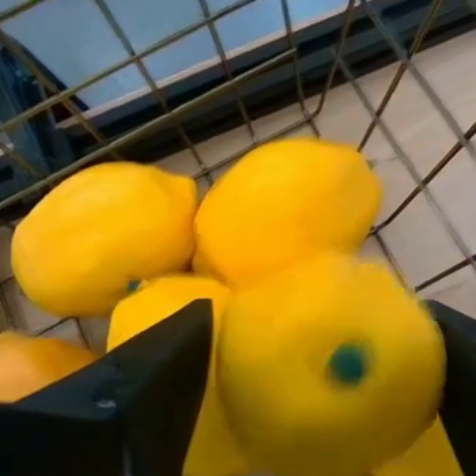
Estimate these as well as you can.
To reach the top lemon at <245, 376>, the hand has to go left.
